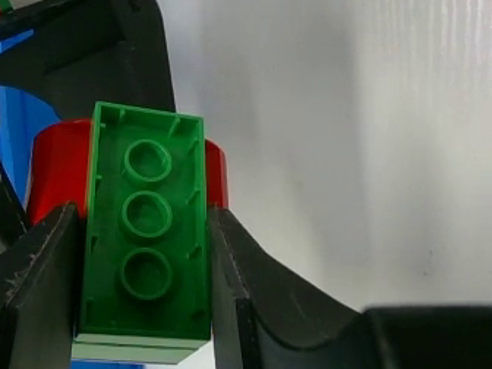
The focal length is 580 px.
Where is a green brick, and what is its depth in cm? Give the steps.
Location: (147, 283)
Opposite edges: (140, 361), (161, 111)
Span in the image = √((161 - 140)² + (361 - 111)²) = 251 px
Real span ≈ 6.6 cm
Distance = focal length × real span / span in the image = 580 × 6.6 / 251 = 15.3 cm
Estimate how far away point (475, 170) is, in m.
0.227
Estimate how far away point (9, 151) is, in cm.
34.9
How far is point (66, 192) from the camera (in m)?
0.160
